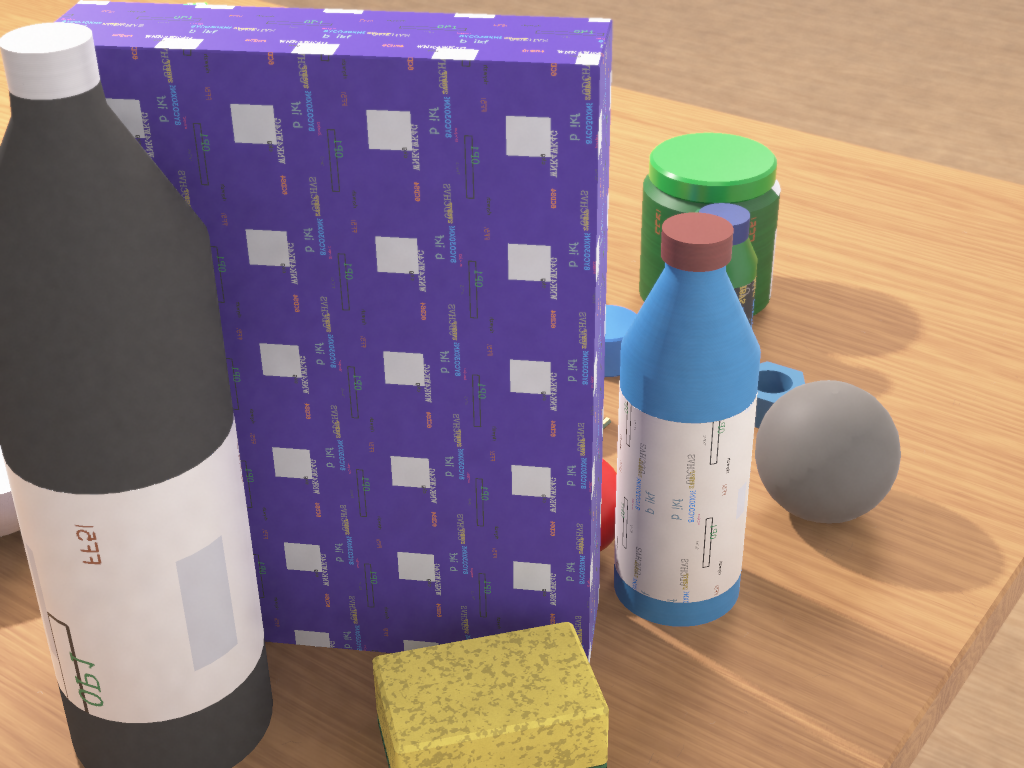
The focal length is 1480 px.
The bottle at pixel column 121, row 429 appears at a camera distance of 52.5 cm.
The ball at pixel column 827, row 451 appears at a camera distance of 72.3 cm.
The point at column 292, row 525 appears at a camera distance of 65.6 cm.
The sponge at pixel column 493, row 703 appears at a camera distance of 60.7 cm.
The point at column 157, row 521 appears at a camera distance of 55.0 cm.
The point at column 272, row 659 appears at a camera distance of 68.7 cm.
From the viewpoint of this photo, the point at column 698, row 238 is 61.6 cm away.
